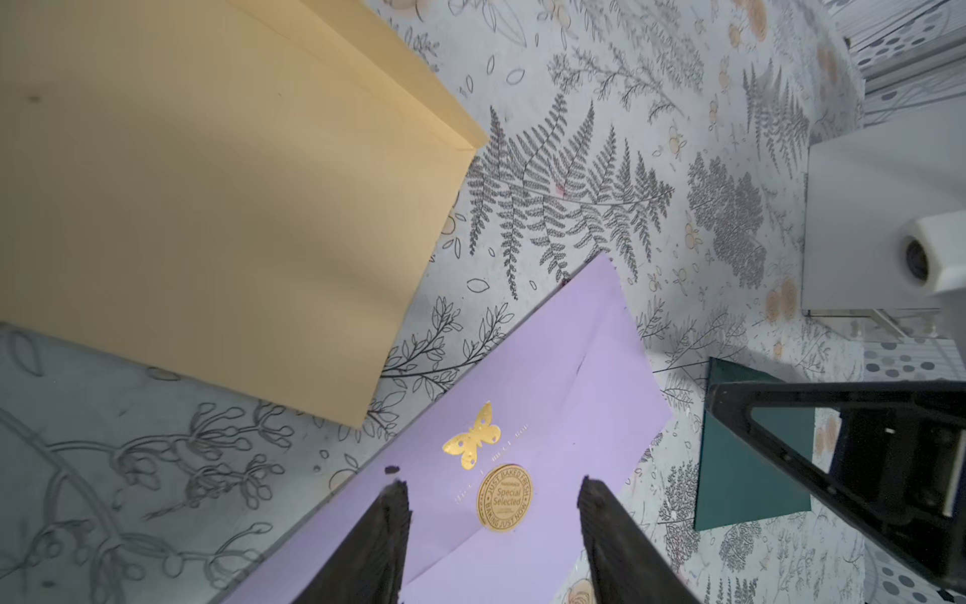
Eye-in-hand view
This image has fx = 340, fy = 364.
[request] Do you need to move left to be aligned with the purple envelope? Answer yes or no.
[reply] no
[request] Tell me how much farther the gripper must advance to line up with the purple envelope. Measure in m. Number only.
[reply] 0.069
[request] How far is the round gold seal laterally from where the fingertips are? Measure in m.
[reply] 0.007 right
